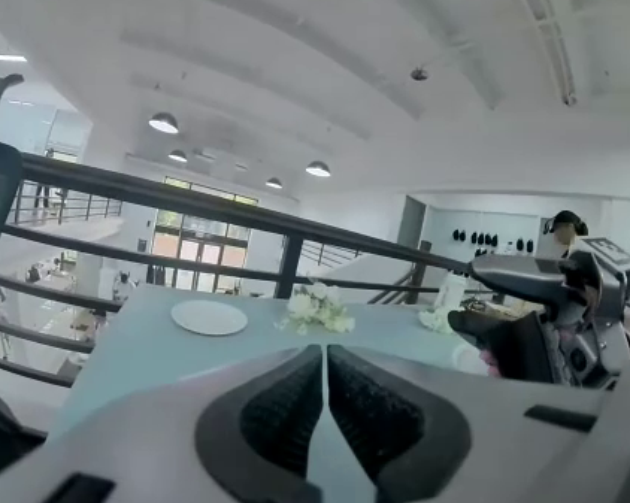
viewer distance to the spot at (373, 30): 210 centimetres
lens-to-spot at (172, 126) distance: 296 centimetres
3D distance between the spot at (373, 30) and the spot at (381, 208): 320 centimetres
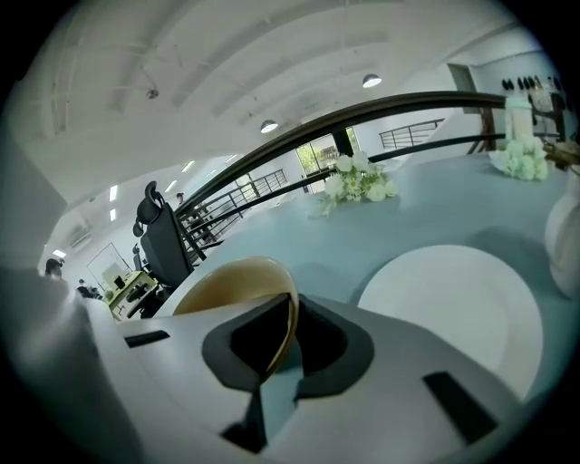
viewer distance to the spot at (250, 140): 475 centimetres
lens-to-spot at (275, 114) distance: 415 centimetres
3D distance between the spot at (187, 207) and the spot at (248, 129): 509 centimetres
